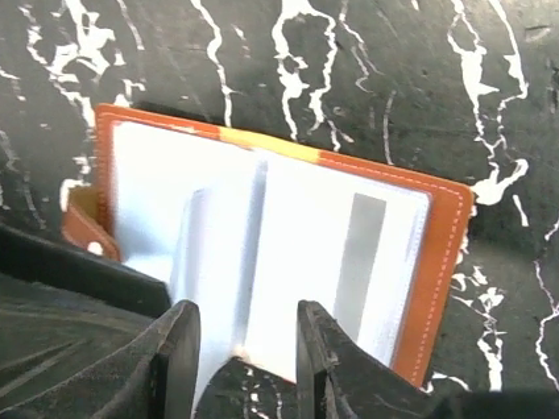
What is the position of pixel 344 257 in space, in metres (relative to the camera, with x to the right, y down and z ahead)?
(0.024, 0.018, 0.215)

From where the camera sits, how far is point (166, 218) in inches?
9.72

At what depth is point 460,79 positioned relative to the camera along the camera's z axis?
0.19 m

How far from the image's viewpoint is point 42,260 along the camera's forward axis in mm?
188

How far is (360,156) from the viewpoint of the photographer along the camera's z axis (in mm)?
213

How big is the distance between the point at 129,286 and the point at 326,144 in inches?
3.53

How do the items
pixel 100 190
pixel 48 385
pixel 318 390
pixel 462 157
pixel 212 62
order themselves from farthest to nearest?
pixel 100 190
pixel 212 62
pixel 462 157
pixel 48 385
pixel 318 390

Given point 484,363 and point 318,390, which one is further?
point 484,363

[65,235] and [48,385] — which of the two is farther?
[65,235]

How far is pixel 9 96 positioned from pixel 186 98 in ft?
0.35

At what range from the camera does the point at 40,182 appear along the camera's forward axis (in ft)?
0.96

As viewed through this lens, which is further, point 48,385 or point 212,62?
point 212,62

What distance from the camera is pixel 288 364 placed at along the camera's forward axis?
0.24 meters

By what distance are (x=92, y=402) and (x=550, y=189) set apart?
0.16 m

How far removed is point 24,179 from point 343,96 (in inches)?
7.15

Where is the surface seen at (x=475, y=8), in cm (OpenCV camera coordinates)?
(6.1, -6.3, 18.4)

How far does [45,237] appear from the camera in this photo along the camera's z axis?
0.624 feet

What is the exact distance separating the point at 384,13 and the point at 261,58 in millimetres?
49

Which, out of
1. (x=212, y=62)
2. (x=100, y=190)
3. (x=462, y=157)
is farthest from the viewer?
(x=100, y=190)

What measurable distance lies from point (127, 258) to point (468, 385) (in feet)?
0.51

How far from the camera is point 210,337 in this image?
24.7cm

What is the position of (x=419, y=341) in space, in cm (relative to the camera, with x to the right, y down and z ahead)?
(5.4, 5.1, 21.6)

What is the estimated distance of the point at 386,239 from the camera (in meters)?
0.21
